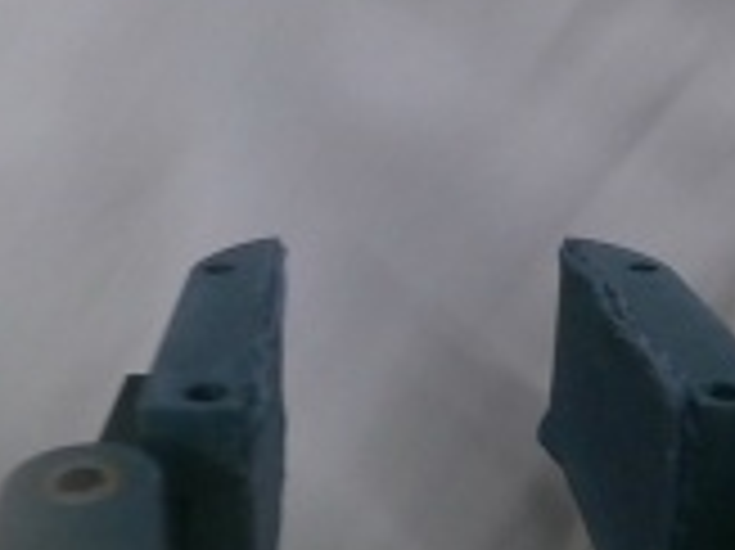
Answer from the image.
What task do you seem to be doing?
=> Possibly handling cloth, but it's unclear.
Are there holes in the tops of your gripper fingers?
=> Yes, there are.
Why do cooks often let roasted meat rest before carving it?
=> Resting helps the meat keep more of its juices when it's cut.
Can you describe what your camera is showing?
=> My two dark blue gripper fingers are held apart in front of a blurry, pale grey-white surface that looks like softly creased fabric.
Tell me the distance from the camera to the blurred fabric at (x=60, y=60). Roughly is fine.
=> 184 mm
